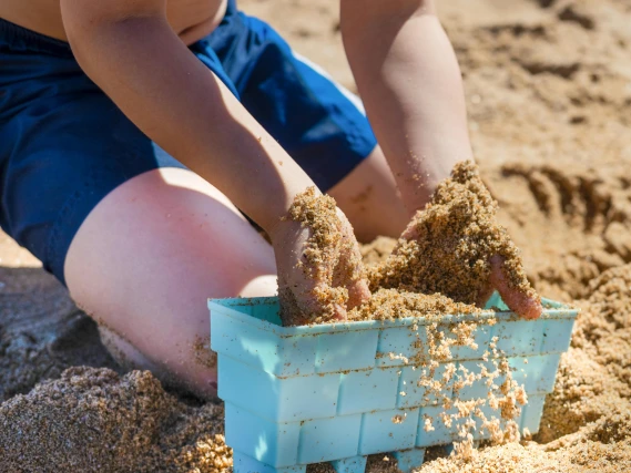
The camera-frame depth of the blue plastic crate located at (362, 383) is 76.4 cm.
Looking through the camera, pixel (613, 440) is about 81.9 cm away.
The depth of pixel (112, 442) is 80.7 cm.
